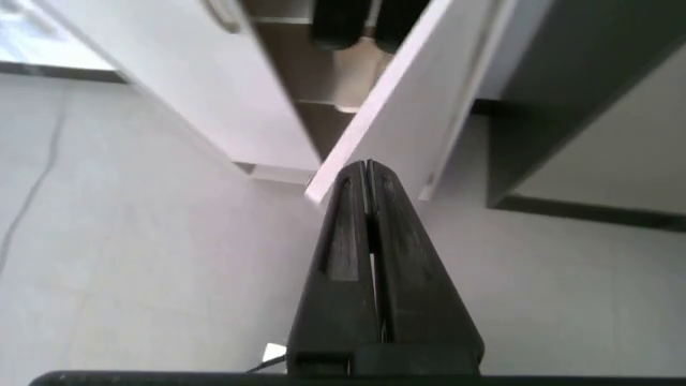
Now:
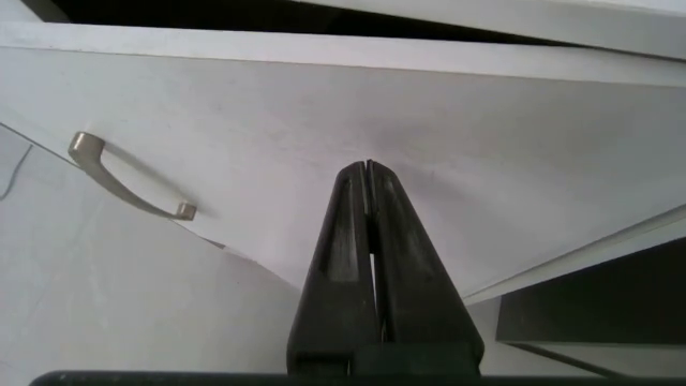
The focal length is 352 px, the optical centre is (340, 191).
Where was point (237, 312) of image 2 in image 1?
[272, 222]
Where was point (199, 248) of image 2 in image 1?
[231, 177]
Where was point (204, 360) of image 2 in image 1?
[252, 263]
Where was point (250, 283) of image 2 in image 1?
[279, 197]
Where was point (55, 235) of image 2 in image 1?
[104, 188]
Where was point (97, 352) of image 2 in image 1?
[162, 272]
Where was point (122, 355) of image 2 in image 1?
[184, 271]
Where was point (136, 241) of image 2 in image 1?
[176, 181]
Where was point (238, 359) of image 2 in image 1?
[280, 258]
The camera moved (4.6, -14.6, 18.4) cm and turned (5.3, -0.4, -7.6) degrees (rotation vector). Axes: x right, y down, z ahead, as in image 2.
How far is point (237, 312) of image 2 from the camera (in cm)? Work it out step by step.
Same point in image 1: (272, 222)
Lens distortion: small
Without the rotation = (272, 222) rotated by (-5.3, 0.4, 7.6) degrees = (268, 246)
Disparity in y = 246 − 312 = -66 px
Pixels from centre = 246 − 191 = 55 px
Depth = (focal length × move down − pixels from centre × move ahead) / disparity = (352 × (-14.6) − 55 × 18.4) / (-66) = (-5139.2 − 1012) / (-66) = -6151.2 / (-66) = 93.2 cm
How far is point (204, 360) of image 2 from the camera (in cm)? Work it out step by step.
Same point in image 1: (252, 263)
Lens distortion: small
Without the rotation = (252, 263) rotated by (-5.3, 0.4, 7.6) degrees = (242, 285)
Disparity in y = 285 − 360 = -75 px
Pixels from centre = 285 − 191 = 94 px
Depth = (focal length × move down − pixels from centre × move ahead) / disparity = (352 × (-14.6) − 94 × 18.4) / (-75) = (-5139.2 − 1729.6) / (-75) = -6868.8 / (-75) = 91.6 cm
